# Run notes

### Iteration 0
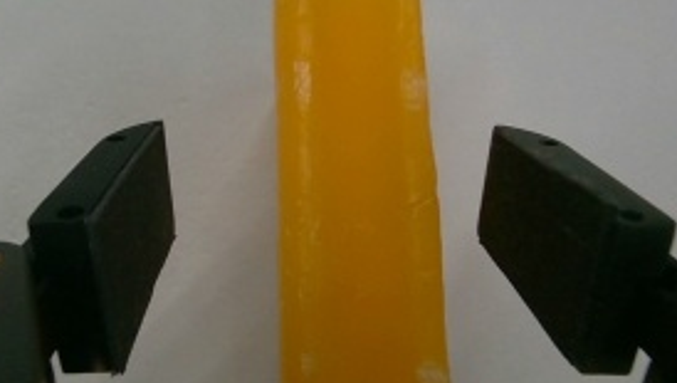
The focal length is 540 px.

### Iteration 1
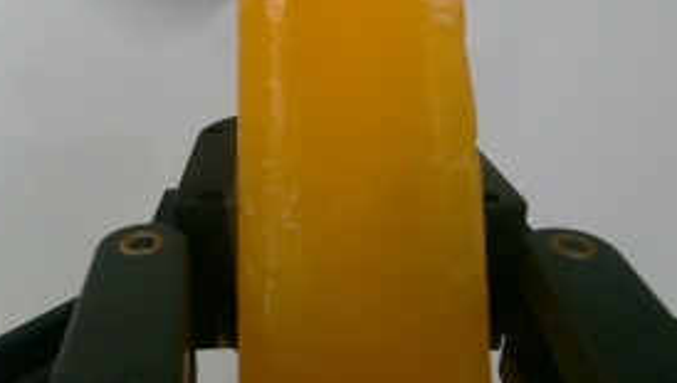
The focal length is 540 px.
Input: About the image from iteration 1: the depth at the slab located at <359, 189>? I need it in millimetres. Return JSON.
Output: {"value_mm": 74}
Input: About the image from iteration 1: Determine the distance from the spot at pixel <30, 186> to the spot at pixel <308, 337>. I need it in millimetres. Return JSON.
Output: {"value_mm": 178}
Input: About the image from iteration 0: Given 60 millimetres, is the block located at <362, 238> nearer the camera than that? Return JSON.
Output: {"value": false}
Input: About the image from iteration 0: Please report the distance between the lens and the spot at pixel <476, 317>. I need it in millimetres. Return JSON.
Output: {"value_mm": 161}
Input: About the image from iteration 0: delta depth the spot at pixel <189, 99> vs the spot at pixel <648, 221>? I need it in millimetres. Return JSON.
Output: {"value_mm": 87}
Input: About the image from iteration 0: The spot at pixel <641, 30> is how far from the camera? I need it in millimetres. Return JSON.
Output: {"value_mm": 182}
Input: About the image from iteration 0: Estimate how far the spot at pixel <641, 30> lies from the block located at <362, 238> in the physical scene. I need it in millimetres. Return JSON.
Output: {"value_mm": 141}
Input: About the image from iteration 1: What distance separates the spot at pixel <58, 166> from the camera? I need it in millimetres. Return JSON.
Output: {"value_mm": 204}
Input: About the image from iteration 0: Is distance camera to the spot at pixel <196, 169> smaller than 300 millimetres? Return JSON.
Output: {"value": true}
